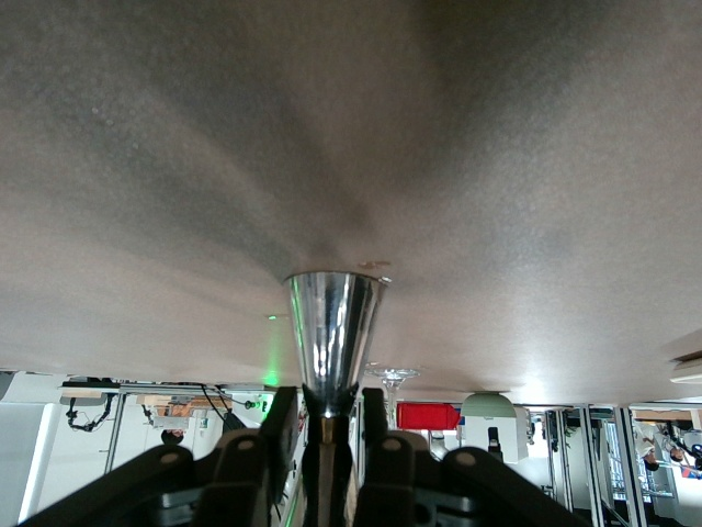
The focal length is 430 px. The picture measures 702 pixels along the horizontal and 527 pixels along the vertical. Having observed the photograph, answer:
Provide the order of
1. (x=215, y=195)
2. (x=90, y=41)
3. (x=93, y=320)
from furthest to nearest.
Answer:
1. (x=93, y=320)
2. (x=215, y=195)
3. (x=90, y=41)

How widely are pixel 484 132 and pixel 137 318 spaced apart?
0.231 metres

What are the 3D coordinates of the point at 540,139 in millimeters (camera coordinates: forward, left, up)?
(73, -32, 22)

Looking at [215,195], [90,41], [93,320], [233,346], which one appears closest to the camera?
[90,41]

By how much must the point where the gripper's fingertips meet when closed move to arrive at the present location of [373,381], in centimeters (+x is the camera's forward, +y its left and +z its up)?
(52.0, -4.1, -12.0)

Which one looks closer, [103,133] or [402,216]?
[103,133]

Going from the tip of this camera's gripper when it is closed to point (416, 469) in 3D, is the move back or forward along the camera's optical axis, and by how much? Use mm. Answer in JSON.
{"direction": "back", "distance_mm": 52}

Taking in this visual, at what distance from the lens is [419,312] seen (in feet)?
0.671

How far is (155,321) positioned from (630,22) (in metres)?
0.256

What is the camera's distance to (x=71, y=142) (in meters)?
0.078

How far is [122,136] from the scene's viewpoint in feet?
0.249

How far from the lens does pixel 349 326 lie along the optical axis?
0.149 meters

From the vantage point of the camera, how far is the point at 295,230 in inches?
4.50

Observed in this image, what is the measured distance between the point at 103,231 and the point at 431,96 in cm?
10.0

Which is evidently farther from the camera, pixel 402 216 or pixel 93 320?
pixel 93 320

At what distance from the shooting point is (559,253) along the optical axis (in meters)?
0.124

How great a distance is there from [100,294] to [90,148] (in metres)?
0.133

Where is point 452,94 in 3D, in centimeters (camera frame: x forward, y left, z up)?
(6.4, -1.5, 2.6)

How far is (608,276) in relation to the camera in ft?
0.470

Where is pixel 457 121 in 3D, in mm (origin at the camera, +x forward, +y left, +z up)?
(69, -17, 24)

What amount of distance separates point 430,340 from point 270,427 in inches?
6.75

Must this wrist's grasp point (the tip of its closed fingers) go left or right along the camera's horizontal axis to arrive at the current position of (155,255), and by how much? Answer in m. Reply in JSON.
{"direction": "left", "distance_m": 0.054}

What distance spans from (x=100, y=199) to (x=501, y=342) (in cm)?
24.7

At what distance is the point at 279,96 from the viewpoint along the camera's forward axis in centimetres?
6.5

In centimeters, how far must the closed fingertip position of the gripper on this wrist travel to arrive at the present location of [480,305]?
8.4

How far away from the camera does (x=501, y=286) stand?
0.516 ft

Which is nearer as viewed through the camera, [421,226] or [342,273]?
[421,226]
